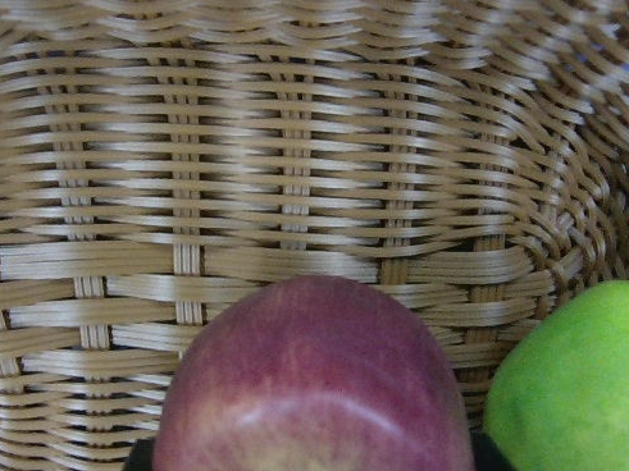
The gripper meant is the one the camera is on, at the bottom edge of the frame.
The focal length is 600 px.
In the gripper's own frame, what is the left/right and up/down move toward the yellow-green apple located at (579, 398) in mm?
65 mm to the right, 22 mm up.

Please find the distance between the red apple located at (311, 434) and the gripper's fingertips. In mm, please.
46 mm.

